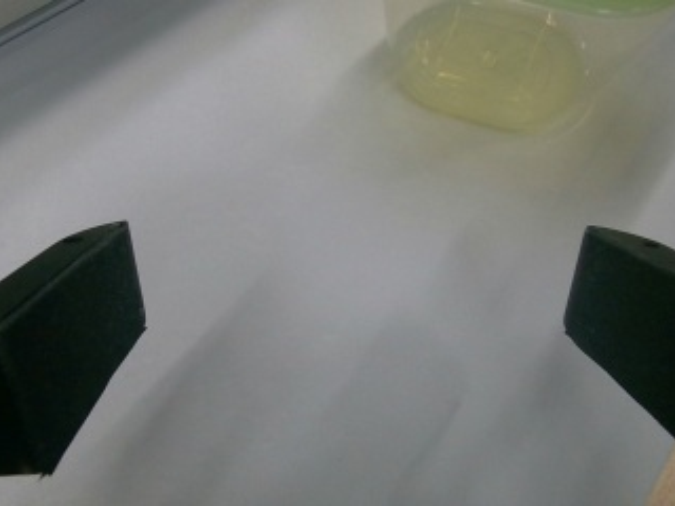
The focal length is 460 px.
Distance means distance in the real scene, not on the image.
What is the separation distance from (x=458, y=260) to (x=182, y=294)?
80mm

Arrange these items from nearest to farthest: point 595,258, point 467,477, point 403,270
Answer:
point 595,258, point 467,477, point 403,270

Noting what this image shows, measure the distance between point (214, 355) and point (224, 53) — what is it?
0.381ft

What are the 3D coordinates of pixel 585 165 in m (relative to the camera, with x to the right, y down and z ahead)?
(0.082, -0.029, 0.154)

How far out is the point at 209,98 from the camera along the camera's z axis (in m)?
0.16

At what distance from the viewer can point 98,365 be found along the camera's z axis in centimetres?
7.6

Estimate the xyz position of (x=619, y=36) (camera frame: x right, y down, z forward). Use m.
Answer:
(0.112, -0.086, 0.184)

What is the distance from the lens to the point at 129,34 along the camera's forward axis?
176 mm

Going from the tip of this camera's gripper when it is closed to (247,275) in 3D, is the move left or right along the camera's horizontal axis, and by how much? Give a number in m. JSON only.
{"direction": "left", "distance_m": 0.032}

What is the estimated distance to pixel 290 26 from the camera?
0.593 ft

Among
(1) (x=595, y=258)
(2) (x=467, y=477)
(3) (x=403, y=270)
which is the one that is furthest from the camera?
(3) (x=403, y=270)

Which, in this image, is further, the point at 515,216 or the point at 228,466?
the point at 515,216

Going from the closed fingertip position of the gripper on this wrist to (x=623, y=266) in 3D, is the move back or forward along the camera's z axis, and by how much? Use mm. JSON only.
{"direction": "back", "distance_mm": 31}

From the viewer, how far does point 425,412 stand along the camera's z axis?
11.5cm

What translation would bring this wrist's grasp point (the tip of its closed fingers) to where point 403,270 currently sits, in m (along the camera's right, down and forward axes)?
(0.013, 0.003, 0.022)

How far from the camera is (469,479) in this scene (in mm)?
109

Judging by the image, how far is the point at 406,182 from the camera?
0.486 ft

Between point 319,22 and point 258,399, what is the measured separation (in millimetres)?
146

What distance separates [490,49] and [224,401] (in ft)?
0.52

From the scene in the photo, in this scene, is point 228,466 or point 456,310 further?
point 456,310

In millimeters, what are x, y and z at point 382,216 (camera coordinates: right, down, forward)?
(14, -11, 142)

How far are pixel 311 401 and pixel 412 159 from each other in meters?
0.08

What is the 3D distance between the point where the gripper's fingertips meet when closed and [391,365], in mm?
30

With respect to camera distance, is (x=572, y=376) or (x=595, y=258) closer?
(x=595, y=258)

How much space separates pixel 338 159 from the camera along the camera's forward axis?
0.15 m

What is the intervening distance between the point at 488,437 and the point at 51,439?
94 mm

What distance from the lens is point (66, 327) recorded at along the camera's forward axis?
2.68 inches
